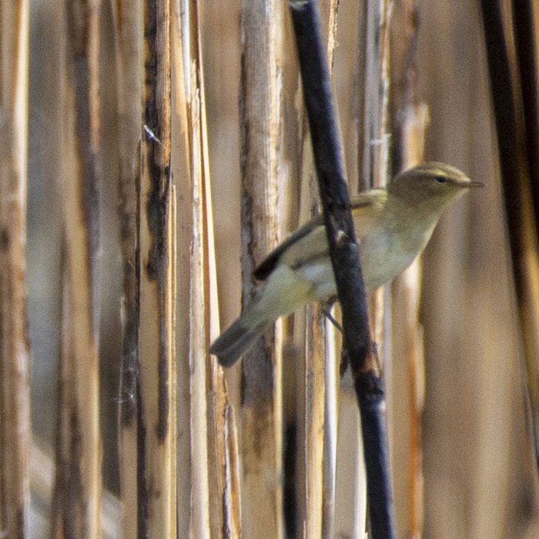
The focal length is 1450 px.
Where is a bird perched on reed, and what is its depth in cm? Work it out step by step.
Position in the image: (376, 240)
Endpoints: (212, 344), (462, 172)
Span in pixels = sqrt((462 - 212)^2 + (344 - 172)^2) = 303 px
Physical span ≈ 10.2 cm
Depth = focal length * physical span / span in pixels = 1450 * 10.2 / 303 = 48.8 cm
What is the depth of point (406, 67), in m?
0.51
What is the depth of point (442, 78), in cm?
53.3
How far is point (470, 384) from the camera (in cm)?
52.0
